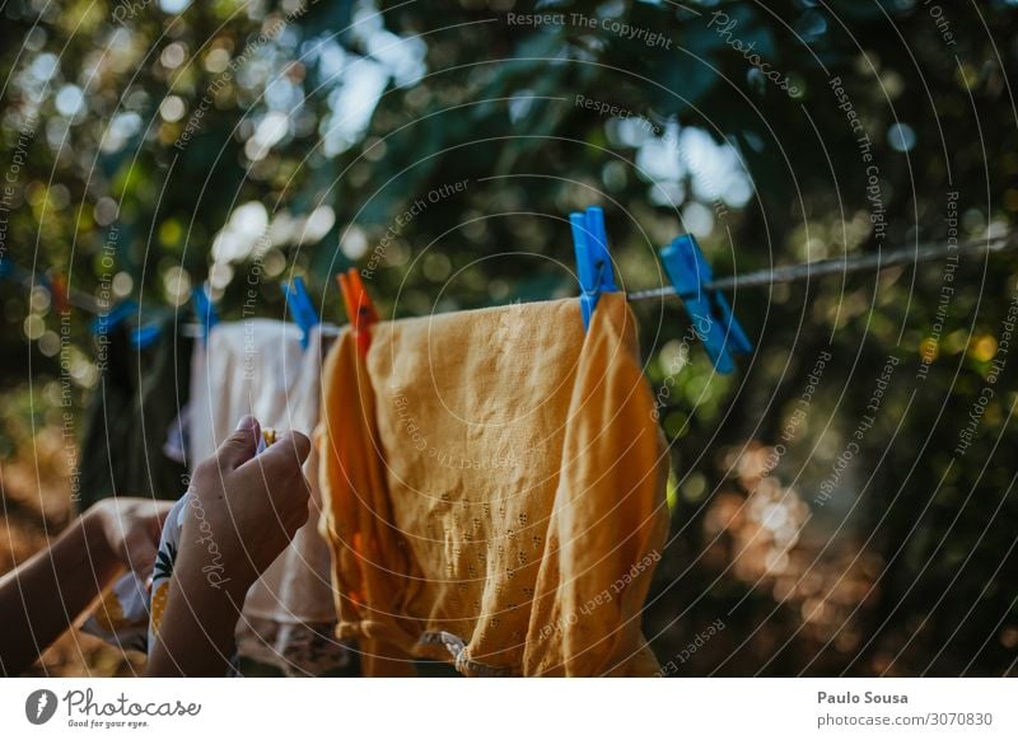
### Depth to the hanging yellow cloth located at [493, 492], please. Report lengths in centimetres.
The camera is 90.0 cm from the hanging yellow cloth located at [493, 492].

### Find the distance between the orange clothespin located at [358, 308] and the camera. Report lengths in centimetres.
Looks like 98.4 cm.

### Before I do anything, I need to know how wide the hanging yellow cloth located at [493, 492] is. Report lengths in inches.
I'd estimate 9.1 in.

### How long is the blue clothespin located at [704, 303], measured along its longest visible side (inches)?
Roughly 3.5 in.

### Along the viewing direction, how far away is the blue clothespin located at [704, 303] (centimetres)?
Somewhere near 87.1 cm.

